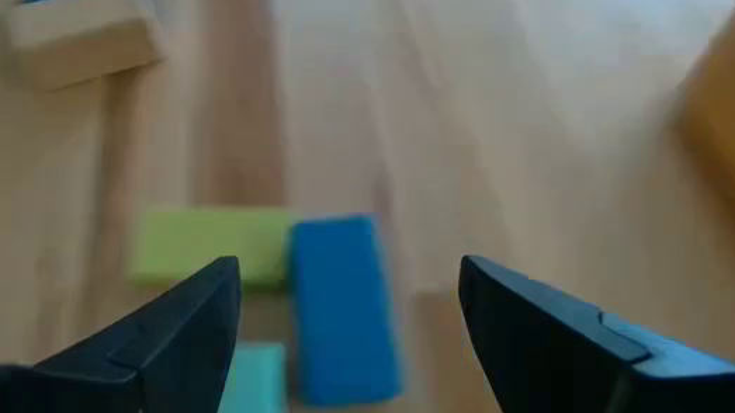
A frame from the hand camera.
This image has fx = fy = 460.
Q1. If one person said the blue block near <349, 365> is left of the green block near <189, 236> and another said the green block near <189, 236> is left of the blue block near <349, 365>, which claim would be wrong, the second claim or the first claim?
A1. The first claim

Q2. If the two objects switched spots, which would shift right in the camera's view, the blue block near <349, 365> or the green block near <189, 236>?
A2. The green block

